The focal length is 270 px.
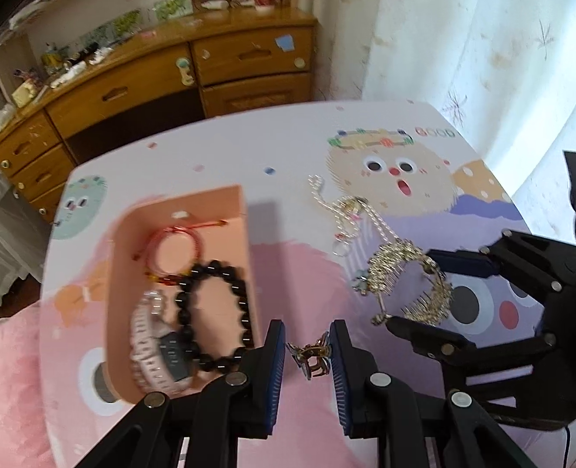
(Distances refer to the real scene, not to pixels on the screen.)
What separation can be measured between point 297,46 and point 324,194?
1.973 feet

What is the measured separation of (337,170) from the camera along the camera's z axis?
0.31 meters

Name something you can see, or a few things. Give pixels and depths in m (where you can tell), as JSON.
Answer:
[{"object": "ring", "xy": [311, 358]}, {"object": "pink box", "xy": [183, 209], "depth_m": 0.246}, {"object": "pearl-strap watch", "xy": [152, 349], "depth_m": 0.152}, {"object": "small flower brooch", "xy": [359, 280]}, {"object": "black bead bracelet", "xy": [212, 313]}, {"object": "red cord bracelet", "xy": [176, 244]}]

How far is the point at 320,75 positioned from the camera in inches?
27.97

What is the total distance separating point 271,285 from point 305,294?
0.101ft

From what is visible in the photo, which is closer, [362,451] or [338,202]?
[362,451]

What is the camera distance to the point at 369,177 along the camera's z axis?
0.31 m

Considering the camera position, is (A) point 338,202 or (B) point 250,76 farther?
(B) point 250,76

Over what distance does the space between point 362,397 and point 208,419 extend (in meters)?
0.05

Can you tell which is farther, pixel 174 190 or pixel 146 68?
pixel 146 68

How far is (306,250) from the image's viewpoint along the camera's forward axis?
254 millimetres

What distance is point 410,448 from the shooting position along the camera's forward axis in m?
0.04

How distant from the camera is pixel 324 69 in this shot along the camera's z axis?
67.4 centimetres

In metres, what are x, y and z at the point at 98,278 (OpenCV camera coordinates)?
(-0.212, 0.043, 0.242)

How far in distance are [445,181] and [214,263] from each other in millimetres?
300

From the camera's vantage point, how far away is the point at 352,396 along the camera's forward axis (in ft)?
0.23

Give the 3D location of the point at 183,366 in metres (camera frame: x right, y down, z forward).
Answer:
(-0.087, 0.105, 0.187)

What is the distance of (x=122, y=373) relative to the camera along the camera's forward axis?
165 millimetres
